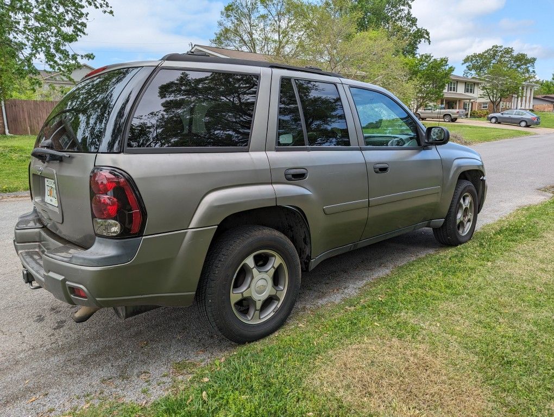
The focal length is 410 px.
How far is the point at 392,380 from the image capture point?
2312 mm

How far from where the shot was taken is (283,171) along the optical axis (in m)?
2.91

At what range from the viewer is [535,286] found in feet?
11.4

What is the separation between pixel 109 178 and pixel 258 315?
1.38 metres

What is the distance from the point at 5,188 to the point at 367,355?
8.99 meters

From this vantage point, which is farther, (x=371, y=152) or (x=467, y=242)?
(x=467, y=242)

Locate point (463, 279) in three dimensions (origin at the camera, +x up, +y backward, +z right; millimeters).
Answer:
(-637, -3668, 1665)

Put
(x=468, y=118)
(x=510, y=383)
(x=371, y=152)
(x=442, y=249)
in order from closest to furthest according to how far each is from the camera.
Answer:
(x=510, y=383)
(x=371, y=152)
(x=442, y=249)
(x=468, y=118)

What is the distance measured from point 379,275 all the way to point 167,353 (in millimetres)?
2222

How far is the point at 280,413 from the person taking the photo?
82.3 inches

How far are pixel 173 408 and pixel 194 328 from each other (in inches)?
40.7

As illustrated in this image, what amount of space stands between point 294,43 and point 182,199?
25378mm

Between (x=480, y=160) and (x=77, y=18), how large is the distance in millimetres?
12547

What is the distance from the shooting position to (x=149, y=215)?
2.30 m

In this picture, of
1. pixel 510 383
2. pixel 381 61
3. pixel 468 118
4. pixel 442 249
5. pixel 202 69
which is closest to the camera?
pixel 510 383

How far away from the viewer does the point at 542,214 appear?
5980 mm

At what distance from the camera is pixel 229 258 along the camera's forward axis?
2.61 m

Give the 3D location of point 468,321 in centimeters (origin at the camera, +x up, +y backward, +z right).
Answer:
(-80, -293, 137)

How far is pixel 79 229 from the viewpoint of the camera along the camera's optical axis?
2473 mm

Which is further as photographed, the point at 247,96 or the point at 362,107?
the point at 362,107

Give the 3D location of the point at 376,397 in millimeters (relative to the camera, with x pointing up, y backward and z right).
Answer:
(-1009, -2191, 528)

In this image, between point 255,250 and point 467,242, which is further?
point 467,242

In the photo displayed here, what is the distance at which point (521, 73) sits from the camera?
63688 millimetres
